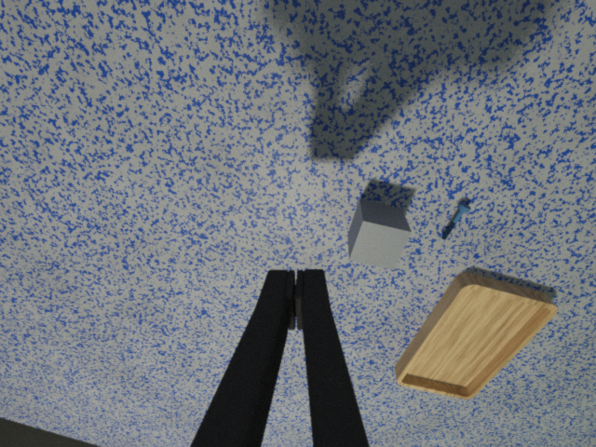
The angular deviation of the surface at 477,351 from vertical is 90°.
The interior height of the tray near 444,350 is 0.8 cm.
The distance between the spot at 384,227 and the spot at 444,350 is 14.6 cm.
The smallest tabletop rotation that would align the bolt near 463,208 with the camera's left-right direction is 74°.
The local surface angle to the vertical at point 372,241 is 90°.
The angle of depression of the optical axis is 59°.
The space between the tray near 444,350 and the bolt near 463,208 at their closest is 3.5 cm.
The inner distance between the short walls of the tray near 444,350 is 11.2 cm.
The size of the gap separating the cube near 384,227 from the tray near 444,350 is 5.7 cm.
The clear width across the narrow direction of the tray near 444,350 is 6.3 cm.
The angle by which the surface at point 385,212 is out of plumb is 0°.
